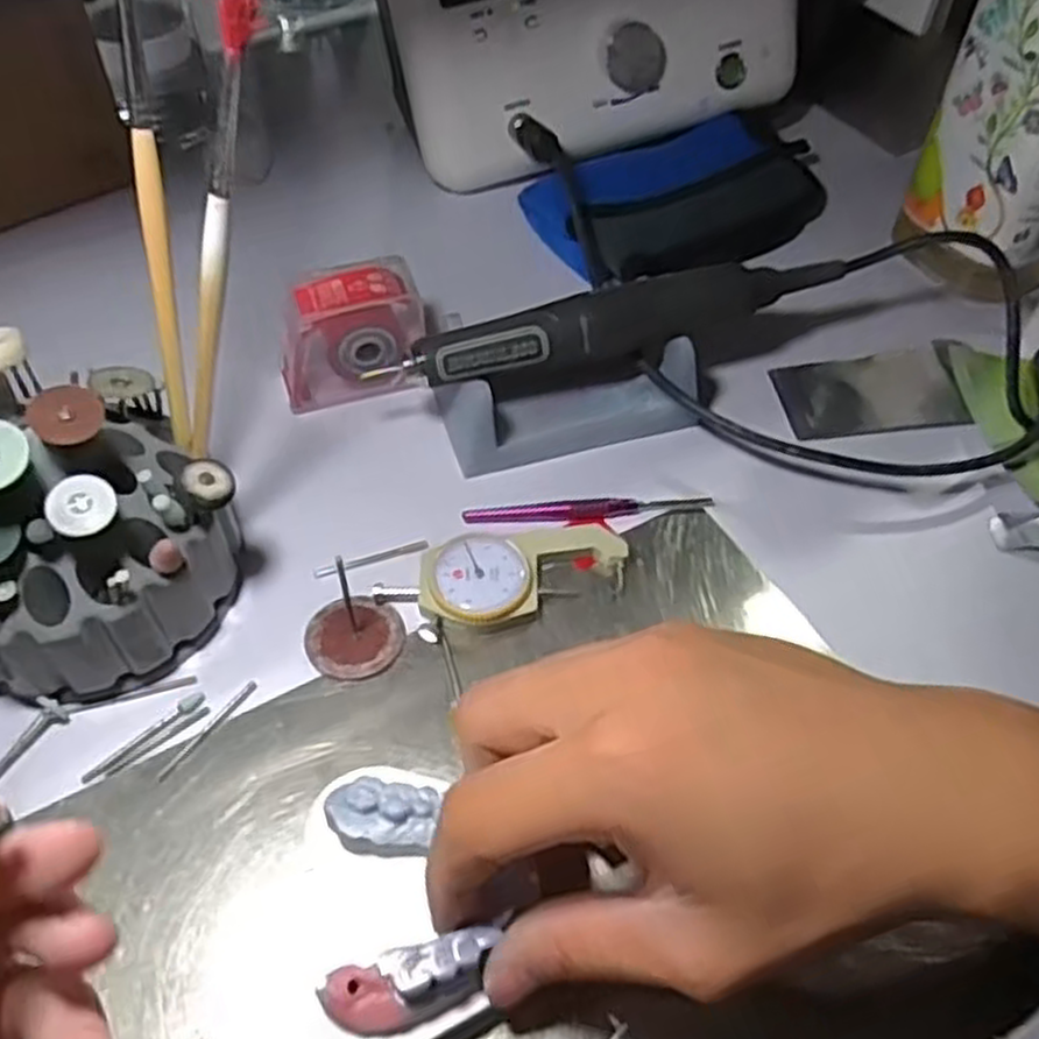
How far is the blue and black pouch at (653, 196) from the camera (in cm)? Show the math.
Edges: (540, 239), (810, 149)
True size parallel to the image plane: about 14.9 cm
Apparent size = sqrt((810 - 540)^2 + (239 - 149)^2) = 285 px
Focal length: about 920 px
Distance = focal length * true size / apparent size = 920 * 14.9 / 285 = 48.1 cm
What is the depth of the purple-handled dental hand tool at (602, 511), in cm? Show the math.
Edges: (463, 511), (706, 506)
True size parallel to the image plane: about 9.7 cm
Apparent size = sqrt((706 - 463)^2 + (511 - 506)^2) = 243 px
Distance = focal length * true size / apparent size = 920 * 9.7 / 243 = 36.7 cm
